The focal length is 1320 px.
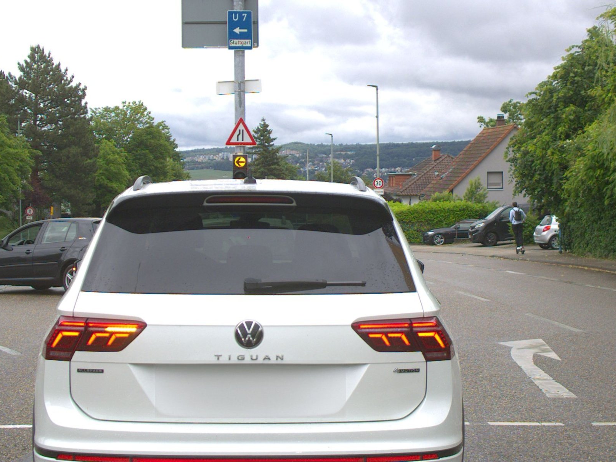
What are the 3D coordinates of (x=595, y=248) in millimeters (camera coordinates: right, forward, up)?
(9764, 44954, -598)

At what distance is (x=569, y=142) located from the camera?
1789 inches

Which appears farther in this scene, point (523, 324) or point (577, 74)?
point (577, 74)

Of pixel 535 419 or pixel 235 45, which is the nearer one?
pixel 535 419

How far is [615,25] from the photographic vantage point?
128 feet

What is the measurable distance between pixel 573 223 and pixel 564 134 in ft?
11.7

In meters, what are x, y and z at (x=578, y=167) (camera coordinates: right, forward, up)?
(9.37, 45.88, 2.18)

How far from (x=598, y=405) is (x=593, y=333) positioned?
20.8ft

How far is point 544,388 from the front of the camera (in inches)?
452

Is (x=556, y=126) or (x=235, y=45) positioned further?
(x=556, y=126)

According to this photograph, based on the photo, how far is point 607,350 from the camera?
14.6 meters

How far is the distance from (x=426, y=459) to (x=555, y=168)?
139 ft

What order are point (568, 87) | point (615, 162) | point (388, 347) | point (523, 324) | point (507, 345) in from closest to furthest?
point (388, 347)
point (507, 345)
point (523, 324)
point (615, 162)
point (568, 87)

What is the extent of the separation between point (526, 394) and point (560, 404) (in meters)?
0.63

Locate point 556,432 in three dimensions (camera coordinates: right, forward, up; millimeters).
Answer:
(1719, 9155, -1384)

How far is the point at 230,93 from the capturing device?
1342 inches

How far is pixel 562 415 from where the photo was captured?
9942 mm

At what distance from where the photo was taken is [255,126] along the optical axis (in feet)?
112

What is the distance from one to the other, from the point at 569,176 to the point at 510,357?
32.7m

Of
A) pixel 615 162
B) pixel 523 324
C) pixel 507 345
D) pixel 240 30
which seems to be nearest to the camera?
pixel 507 345

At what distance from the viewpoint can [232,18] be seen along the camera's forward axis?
34.1 m

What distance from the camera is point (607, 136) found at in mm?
39498

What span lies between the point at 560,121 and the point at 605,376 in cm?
3513
